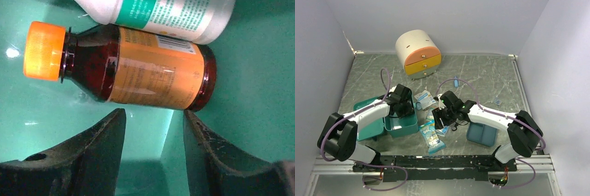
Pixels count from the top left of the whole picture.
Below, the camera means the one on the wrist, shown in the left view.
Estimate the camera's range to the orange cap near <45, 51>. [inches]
It's 4.3 in away.

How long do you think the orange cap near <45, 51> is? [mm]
around 26 mm

